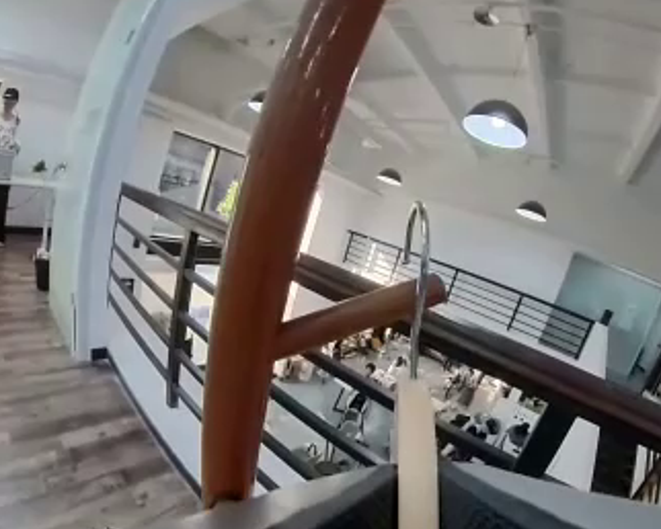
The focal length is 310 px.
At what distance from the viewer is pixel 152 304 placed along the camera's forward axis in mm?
4396

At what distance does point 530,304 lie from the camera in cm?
500.9

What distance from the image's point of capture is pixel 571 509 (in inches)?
1.81

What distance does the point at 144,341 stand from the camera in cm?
167.5

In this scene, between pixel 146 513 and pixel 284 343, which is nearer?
pixel 284 343

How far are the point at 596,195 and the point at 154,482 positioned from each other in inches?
261.50

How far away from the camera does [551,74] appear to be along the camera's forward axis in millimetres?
2982

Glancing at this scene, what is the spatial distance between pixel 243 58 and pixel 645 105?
17.745ft

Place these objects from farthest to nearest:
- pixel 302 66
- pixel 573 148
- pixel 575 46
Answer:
pixel 573 148, pixel 575 46, pixel 302 66

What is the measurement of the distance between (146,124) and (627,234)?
7.717 metres

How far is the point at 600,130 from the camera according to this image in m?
3.343

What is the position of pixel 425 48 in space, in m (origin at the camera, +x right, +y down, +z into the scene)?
(1.044, -2.762, 3.460)

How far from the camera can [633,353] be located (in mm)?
3874

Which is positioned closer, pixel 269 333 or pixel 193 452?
pixel 269 333

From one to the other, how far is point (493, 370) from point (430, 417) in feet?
1.624

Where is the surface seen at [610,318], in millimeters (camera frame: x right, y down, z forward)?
(5113, 862, 4189)

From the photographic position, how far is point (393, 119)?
5.530 m

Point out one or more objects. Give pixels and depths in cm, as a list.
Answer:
- peg [356, 314]: 15.0 cm
